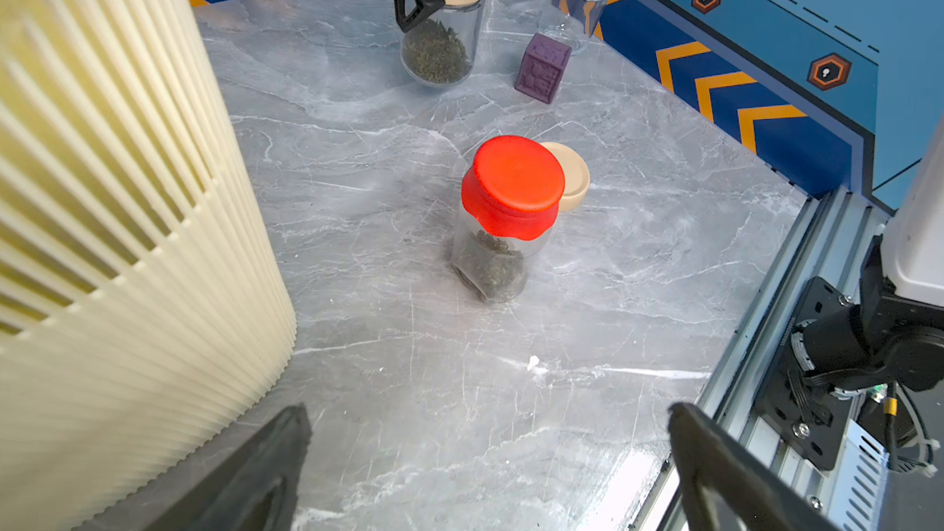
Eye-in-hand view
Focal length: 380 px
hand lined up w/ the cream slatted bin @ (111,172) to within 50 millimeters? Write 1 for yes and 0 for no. 0
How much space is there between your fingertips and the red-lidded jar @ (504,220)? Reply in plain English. Around 159 millimeters, I'd say.
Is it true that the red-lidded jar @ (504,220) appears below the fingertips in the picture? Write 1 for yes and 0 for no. 0.
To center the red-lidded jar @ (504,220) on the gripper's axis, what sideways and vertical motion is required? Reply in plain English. The sideways and vertical offset from the gripper's axis to the red-lidded jar @ (504,220) is 8 millimeters to the right and 29 millimeters down.
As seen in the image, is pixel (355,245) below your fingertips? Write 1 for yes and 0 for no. 0.
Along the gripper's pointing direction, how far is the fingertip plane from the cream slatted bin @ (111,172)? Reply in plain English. The cream slatted bin @ (111,172) is 26 millimeters ahead.
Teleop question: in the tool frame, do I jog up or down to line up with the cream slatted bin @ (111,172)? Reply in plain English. For pointing at the cream slatted bin @ (111,172), the required vertical shift in the end effector's frame is up.
